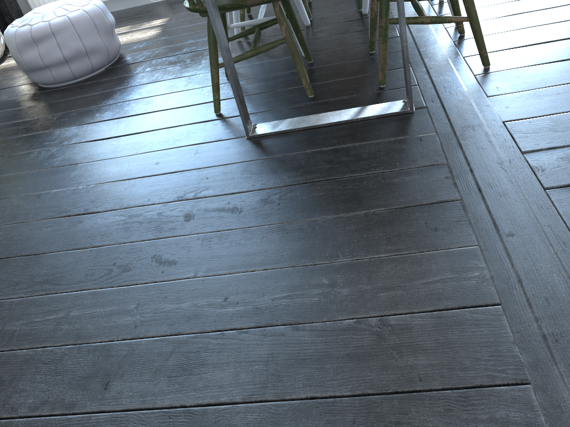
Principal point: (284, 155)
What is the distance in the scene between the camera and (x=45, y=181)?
191 centimetres

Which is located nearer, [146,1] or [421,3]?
[421,3]

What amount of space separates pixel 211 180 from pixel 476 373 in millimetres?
1010

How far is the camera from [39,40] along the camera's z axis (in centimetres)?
264

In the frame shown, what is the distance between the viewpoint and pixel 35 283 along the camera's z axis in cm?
141

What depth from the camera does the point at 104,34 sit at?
2815 millimetres

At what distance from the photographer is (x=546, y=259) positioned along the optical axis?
3.56 ft

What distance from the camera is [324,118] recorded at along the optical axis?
5.91 feet

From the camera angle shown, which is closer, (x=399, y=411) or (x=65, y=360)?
(x=399, y=411)

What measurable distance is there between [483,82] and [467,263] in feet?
2.94

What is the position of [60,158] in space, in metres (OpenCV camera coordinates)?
(-0.94, 0.01, 2.05)

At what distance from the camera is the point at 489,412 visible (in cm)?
85

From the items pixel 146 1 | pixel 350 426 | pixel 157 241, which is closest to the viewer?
pixel 350 426

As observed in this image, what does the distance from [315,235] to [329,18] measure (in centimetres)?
174

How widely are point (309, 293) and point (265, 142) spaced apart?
739mm

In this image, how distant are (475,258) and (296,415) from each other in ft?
1.75

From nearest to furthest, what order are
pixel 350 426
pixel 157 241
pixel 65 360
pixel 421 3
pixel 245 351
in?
pixel 350 426 < pixel 245 351 < pixel 65 360 < pixel 157 241 < pixel 421 3

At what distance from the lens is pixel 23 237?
1.61m

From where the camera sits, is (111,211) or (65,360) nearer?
(65,360)

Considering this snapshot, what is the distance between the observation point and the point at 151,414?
0.99 meters

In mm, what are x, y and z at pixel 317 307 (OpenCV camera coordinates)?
(73, 349, 1121)

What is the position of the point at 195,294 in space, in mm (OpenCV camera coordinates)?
(-226, 352, 1238)

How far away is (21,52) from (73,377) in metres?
2.14
